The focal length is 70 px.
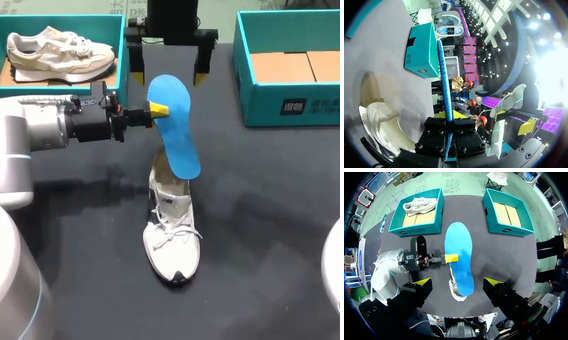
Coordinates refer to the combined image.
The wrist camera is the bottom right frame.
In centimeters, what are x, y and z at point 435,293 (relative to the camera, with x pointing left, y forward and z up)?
(14.5, 42.7, -27.2)

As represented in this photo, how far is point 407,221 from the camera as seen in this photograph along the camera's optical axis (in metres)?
0.476

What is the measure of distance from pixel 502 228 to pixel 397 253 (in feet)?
1.719

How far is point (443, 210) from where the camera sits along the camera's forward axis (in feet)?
1.536

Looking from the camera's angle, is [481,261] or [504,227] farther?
[481,261]

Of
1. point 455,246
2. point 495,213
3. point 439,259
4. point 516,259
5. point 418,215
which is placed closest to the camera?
point 439,259

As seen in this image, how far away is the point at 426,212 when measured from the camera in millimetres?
456

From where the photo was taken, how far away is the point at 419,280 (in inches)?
17.28

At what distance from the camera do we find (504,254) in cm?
43.8

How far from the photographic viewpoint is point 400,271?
0.668 feet

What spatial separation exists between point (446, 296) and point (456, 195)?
775 millimetres

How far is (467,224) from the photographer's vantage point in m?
0.462

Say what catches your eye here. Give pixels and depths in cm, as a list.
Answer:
- insole (460, 257): 22.4 cm

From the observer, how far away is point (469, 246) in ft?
0.752

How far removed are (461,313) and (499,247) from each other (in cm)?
54.1

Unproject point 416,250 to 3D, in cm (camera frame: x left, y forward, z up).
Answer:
(12.1, 19.4, 0.7)

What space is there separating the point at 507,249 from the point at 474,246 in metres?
0.250

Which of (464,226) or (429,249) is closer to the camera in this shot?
(464,226)
